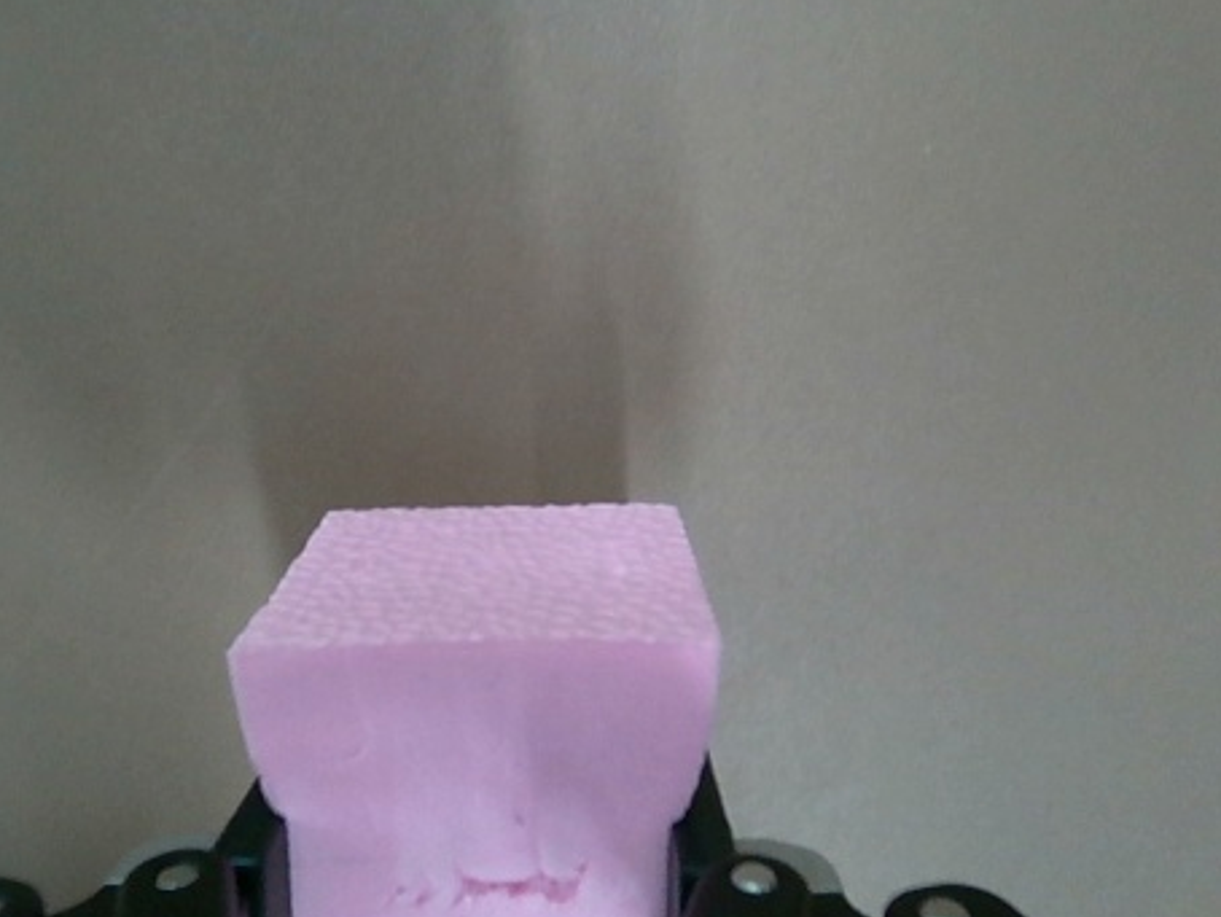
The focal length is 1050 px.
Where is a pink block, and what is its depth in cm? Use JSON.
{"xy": [474, 689], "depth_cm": 12.0}
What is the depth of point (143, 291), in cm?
20.2
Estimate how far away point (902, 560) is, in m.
0.215
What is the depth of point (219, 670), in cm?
21.6
